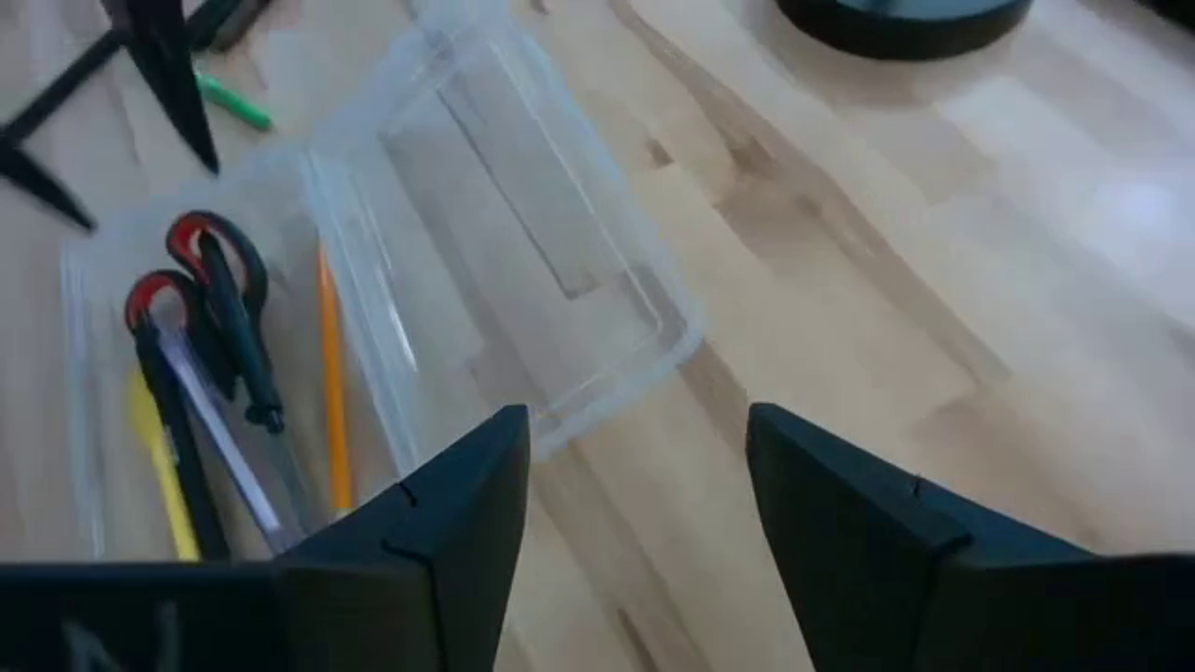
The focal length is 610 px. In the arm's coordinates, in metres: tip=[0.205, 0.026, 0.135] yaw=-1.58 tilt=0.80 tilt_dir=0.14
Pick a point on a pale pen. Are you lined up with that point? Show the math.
Pale pen: at (221, 434)
Spot straight below the gripper: (680, 538)
Gap right in the picture ≈ -0.202 m
Gap up in the picture ≈ 0.044 m
Picture right, in the arm's axes = (cos(yaw), sin(yaw)) = (cos(-1.58), sin(-1.58)) = (-0.009, -1.000)
Picture up, in the arm's axes = (-sin(yaw), cos(yaw)) = (1.000, -0.009)
Move = gap right × picture right + gap up × picture up = -0.202 × (-0.009, -1.000) + 0.044 × (1.000, -0.009) = (0.046, 0.202) m
Goal = tip + move = (0.205, 0.026) + (0.046, 0.202) = (0.251, 0.228) m
Length of the move = √(0.046² + 0.202²) = 0.207 m
Lined up (within 0.02 m)? 0.207 ≥ 0.02, so no
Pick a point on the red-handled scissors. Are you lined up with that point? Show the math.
Red-handled scissors: at (211, 301)
Spot straight below the gripper: (680, 538)
Gap right in the picture ≈ -0.213 m
Gap up in the picture ≈ 0.104 m
Picture right, in the arm's axes = (cos(yaw), sin(yaw)) = (cos(-1.58), sin(-1.58)) = (-0.009, -1.000)
Picture up, in the arm's axes = (-sin(yaw), cos(yaw)) = (1.000, -0.009)
Move = gap right × picture right + gap up × picture up = -0.213 × (-0.009, -1.000) + 0.104 × (1.000, -0.009) = (0.106, 0.212) m
Goal = tip + move = (0.205, 0.026) + (0.106, 0.212) = (0.311, 0.238) m
Length of the move = √(0.106² + 0.212²) = 0.237 m
Lined up (within 0.02 m)? 0.237 ≥ 0.02, so no
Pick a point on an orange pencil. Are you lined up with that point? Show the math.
Orange pencil: at (333, 381)
Spot straight below the gripper: (680, 538)
Gap right in the picture ≈ -0.158 m
Gap up in the picture ≈ 0.071 m
Picture right, in the arm's axes = (cos(yaw), sin(yaw)) = (cos(-1.58), sin(-1.58)) = (-0.009, -1.000)
Picture up, in the arm's axes = (-sin(yaw), cos(yaw)) = (1.000, -0.009)
Move = gap right × picture right + gap up × picture up = -0.158 × (-0.009, -1.000) + 0.071 × (1.000, -0.009) = (0.072, 0.157) m
Goal = tip + move = (0.205, 0.026) + (0.072, 0.157) = (0.277, 0.183) m
Length of the move = √(0.072² + 0.157²) = 0.173 m
Lined up (within 0.02 m)? 0.173 ≥ 0.02, so no
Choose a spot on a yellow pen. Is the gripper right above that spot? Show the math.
Yellow pen: at (161, 469)
Spot straight below the gripper: (680, 538)
Gap right in the picture ≈ -0.228 m
Gap up in the picture ≈ 0.029 m
Picture right, in the arm's axes = (cos(yaw), sin(yaw)) = (cos(-1.58), sin(-1.58)) = (-0.009, -1.000)
Picture up, in the arm's axes = (-sin(yaw), cos(yaw)) = (1.000, -0.009)
Move = gap right × picture right + gap up × picture up = -0.228 × (-0.009, -1.000) + 0.029 × (1.000, -0.009) = (0.031, 0.228) m
Goal = tip + move = (0.205, 0.026) + (0.031, 0.228) = (0.236, 0.254) m
Length of the move = √(0.031² + 0.228²) = 0.230 m
Lined up (within 0.02 m)? 0.230 ≥ 0.02, so no
